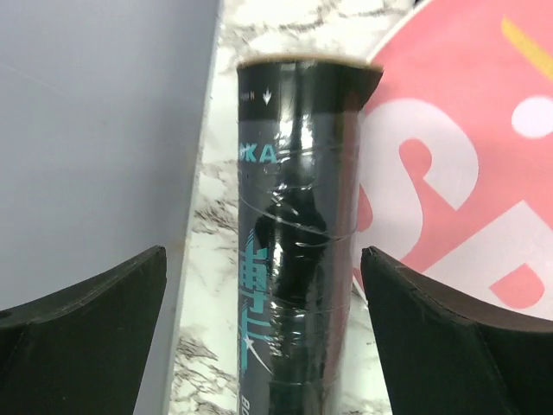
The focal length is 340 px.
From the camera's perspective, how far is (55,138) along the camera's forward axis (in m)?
0.185

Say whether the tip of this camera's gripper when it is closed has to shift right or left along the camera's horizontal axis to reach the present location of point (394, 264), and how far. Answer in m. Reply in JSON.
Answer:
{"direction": "right", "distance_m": 0.047}

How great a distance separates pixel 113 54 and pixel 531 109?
0.237 m

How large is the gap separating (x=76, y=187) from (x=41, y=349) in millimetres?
159

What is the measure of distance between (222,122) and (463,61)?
0.533ft

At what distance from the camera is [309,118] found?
140mm

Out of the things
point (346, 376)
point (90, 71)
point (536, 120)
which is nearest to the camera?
point (536, 120)

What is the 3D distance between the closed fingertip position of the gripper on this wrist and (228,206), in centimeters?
12.1

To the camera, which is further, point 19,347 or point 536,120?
point 536,120

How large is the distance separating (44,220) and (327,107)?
16.8 centimetres

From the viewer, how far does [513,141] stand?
17.6 cm

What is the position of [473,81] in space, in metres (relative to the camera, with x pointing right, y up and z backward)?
(0.104, 0.069, -0.179)

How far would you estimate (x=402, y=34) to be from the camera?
0.619ft

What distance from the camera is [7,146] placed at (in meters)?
0.166

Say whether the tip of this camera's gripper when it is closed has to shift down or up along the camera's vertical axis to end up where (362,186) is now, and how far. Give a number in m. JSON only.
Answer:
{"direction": "up", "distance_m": 0.034}

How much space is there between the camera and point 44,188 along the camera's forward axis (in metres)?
0.186

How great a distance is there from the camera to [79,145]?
0.651 feet

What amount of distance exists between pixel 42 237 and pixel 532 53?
280 millimetres

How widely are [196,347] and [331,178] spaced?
0.216m

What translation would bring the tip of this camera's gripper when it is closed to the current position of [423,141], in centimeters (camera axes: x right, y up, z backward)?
(8.9, 5.9, -4.3)

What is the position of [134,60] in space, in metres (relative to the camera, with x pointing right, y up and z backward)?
(-0.094, 0.098, -0.219)

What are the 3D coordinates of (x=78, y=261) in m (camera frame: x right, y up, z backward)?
(-0.130, -0.032, -0.217)

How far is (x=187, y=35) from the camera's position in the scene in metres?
0.250

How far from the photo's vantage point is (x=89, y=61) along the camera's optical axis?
0.192 meters

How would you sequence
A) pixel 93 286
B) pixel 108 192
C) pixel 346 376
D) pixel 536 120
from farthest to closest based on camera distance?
pixel 346 376, pixel 108 192, pixel 536 120, pixel 93 286

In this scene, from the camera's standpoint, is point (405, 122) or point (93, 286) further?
point (405, 122)

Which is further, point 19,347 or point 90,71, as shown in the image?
point 90,71
